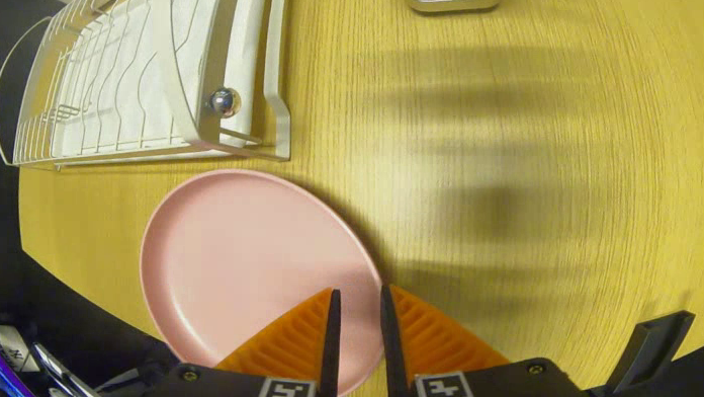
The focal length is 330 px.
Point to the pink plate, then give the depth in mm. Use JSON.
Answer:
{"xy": [247, 260], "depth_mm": 213}

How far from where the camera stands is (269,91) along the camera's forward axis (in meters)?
0.21

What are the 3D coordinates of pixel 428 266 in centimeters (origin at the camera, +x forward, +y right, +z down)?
(18.6, 4.4, 4.6)

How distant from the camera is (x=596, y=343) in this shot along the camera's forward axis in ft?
0.49

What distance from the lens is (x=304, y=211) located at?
0.19 metres

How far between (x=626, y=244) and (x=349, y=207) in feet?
0.59

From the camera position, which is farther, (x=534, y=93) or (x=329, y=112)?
(x=329, y=112)

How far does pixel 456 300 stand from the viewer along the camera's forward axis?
18.0cm

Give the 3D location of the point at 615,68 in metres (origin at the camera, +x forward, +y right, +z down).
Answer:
(0.150, 0.176, -0.091)

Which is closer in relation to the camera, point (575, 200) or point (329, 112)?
point (575, 200)

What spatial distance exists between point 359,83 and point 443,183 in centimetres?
9.1

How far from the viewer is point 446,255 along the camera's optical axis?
0.18 meters

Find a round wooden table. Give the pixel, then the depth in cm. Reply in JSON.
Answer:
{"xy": [611, 117], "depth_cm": 15.4}

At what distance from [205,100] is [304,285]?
135mm

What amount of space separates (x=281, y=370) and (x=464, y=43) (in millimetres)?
219

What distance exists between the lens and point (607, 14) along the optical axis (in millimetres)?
148

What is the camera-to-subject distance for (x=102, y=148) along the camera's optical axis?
0.920ft

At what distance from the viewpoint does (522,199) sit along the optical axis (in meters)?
0.17

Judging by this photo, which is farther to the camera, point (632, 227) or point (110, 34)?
point (110, 34)
